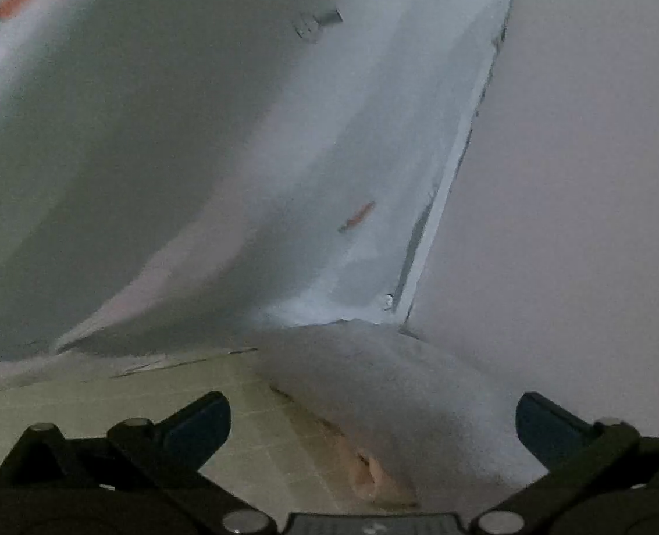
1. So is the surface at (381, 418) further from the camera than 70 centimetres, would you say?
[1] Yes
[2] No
2
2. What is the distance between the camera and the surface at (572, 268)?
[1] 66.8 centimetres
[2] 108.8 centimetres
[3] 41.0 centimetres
3
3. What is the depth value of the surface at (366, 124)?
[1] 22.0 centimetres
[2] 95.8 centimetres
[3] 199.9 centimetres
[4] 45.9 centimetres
4
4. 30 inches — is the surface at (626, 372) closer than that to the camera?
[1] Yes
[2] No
1
